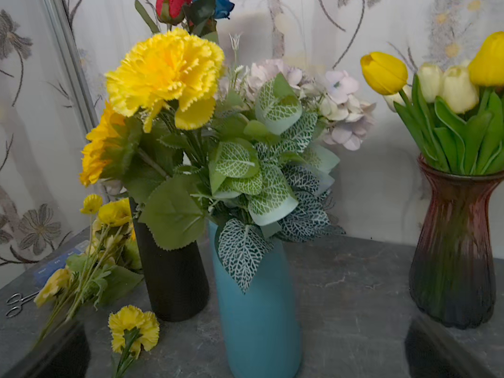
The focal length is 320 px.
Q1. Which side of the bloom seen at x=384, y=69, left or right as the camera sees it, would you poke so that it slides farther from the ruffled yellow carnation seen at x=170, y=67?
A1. left

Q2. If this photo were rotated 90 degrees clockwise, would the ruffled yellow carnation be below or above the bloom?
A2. above

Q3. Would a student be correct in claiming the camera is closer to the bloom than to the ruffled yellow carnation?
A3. no

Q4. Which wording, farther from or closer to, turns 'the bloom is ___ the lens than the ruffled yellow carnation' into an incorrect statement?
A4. closer to

